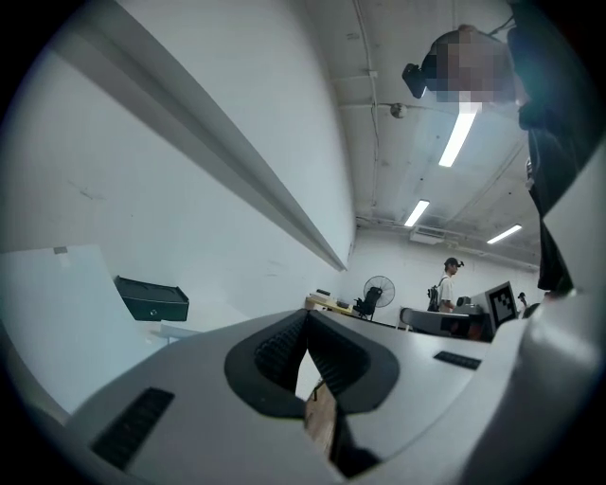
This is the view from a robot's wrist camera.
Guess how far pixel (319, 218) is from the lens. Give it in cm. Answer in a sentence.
The distance between the lens and pixel (319, 218) is 135.7 centimetres.

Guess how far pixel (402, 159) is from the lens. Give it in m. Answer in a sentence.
In camera coordinates, pixel (402, 159) has a depth of 2.047 metres.

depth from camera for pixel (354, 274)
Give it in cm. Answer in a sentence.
Pixel (354, 274) is at a depth of 424.3 centimetres.

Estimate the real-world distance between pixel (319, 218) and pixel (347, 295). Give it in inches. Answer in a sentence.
distance from pixel (319, 218) to pixel (347, 295) is roughly 138.3 inches

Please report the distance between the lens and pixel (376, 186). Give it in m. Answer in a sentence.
From the lens, pixel (376, 186) is about 2.902 metres away.

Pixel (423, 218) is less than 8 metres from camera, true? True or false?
true

